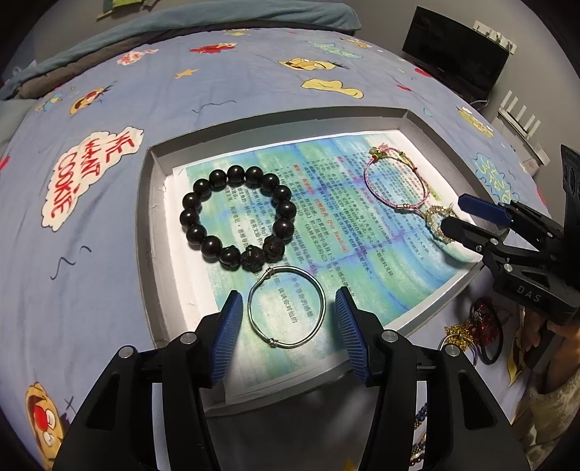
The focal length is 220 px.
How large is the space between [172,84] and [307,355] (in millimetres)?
416

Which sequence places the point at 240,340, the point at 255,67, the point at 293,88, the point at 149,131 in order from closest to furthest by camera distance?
1. the point at 240,340
2. the point at 149,131
3. the point at 293,88
4. the point at 255,67

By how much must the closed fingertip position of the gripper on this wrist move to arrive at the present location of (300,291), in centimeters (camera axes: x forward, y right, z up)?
(0.5, 0.7, 0.3)

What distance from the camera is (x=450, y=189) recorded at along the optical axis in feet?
0.659

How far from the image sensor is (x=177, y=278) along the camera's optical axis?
0.130 meters

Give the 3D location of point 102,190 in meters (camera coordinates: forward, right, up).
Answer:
(0.154, -0.180, 0.047)

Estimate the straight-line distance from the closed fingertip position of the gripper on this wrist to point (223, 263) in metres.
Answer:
0.047

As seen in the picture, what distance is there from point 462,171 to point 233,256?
24.7 cm

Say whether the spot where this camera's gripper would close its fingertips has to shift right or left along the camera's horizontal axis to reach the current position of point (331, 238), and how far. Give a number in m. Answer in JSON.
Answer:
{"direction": "right", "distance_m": 0.030}

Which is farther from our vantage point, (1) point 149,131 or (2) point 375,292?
(1) point 149,131

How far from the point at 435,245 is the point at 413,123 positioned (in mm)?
164

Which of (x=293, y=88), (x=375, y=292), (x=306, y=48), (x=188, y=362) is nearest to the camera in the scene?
(x=188, y=362)

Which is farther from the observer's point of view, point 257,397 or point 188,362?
point 257,397

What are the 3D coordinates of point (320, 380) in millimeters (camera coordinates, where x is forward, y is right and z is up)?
(104, 17, -78)

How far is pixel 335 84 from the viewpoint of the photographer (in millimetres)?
301

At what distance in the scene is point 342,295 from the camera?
0.110 meters

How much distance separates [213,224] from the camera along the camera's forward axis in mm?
152

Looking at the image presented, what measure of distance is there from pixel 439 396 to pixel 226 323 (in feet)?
0.292

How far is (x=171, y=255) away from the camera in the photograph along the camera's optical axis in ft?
0.449

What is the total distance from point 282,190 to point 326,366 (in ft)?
0.396

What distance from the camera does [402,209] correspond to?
178 millimetres

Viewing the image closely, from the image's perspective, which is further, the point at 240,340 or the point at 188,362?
the point at 240,340

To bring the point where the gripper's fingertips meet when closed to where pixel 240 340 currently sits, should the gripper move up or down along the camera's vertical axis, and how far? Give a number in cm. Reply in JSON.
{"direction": "down", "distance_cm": 2.3}

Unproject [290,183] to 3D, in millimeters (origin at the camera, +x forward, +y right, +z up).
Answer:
(177, 0, 46)

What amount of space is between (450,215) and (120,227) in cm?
30.2

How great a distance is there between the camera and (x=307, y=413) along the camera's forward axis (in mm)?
98

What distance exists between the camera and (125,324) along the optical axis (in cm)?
11.0
